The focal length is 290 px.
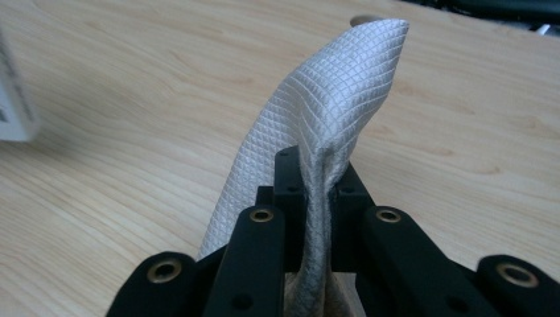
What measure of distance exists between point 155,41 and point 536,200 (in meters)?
0.356

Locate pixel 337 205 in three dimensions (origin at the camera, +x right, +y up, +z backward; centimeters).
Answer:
(1.6, -1.3, -7.9)

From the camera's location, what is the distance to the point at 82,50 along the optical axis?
0.285m

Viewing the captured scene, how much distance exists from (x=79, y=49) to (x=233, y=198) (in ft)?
0.864

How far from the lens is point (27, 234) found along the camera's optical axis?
166 mm

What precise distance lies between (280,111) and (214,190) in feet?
0.305

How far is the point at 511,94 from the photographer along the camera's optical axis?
0.865 ft

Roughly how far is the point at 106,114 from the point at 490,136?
12.18 inches

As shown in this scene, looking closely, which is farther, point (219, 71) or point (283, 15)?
point (283, 15)

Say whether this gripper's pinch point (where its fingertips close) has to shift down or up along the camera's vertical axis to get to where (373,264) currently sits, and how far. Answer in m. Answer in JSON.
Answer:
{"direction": "down", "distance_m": 0.018}

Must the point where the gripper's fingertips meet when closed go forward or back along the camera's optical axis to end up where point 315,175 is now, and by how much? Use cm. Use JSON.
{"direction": "back", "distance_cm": 2.8}

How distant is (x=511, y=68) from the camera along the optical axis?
29.2 centimetres

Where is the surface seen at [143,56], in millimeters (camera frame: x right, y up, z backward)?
(-134, 100, -282)

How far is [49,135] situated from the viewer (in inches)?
8.41

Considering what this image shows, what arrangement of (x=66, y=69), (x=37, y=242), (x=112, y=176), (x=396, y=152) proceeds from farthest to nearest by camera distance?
(x=66, y=69), (x=396, y=152), (x=112, y=176), (x=37, y=242)

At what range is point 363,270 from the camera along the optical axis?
7.2 centimetres

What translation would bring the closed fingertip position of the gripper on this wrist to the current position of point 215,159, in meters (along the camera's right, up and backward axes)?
(-0.054, 0.006, -0.092)

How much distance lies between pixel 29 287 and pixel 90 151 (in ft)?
0.303

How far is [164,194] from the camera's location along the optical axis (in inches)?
7.29

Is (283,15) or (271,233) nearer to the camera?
(271,233)

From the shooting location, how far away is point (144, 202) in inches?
7.14

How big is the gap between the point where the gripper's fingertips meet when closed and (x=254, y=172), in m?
0.028

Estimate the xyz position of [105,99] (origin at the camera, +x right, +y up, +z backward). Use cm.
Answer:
(-14.7, 4.9, -24.0)

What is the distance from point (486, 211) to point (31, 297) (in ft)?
0.874

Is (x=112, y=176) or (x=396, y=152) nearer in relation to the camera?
(x=112, y=176)

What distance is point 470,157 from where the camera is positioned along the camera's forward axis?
214 millimetres

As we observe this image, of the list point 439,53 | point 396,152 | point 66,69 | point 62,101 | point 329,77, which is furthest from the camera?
point 439,53
